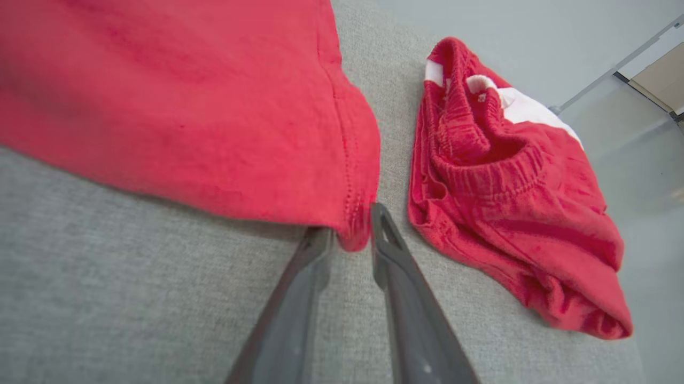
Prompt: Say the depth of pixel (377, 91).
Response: 182 mm

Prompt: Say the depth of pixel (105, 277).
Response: 83 mm

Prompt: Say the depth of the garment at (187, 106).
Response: 104 mm

